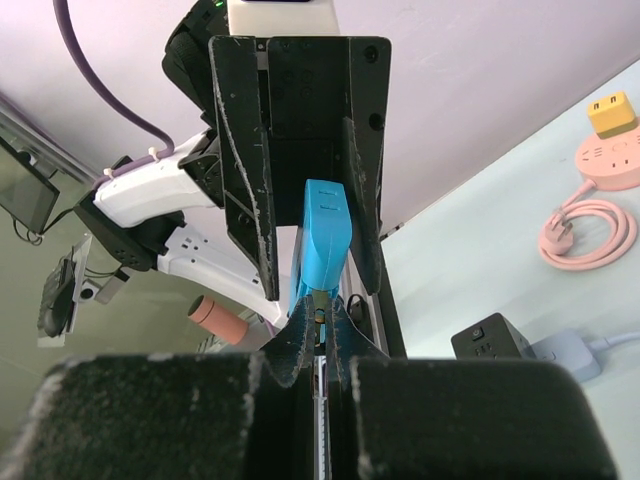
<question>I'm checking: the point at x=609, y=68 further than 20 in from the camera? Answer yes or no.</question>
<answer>yes</answer>
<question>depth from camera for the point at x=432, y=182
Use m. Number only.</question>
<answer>0.793</answer>
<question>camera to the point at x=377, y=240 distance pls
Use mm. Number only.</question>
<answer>169</answer>
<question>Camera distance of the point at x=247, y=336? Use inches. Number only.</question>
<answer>36.7</answer>
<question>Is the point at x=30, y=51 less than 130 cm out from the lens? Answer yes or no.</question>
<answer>yes</answer>
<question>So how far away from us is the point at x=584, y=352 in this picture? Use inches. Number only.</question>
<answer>14.5</answer>
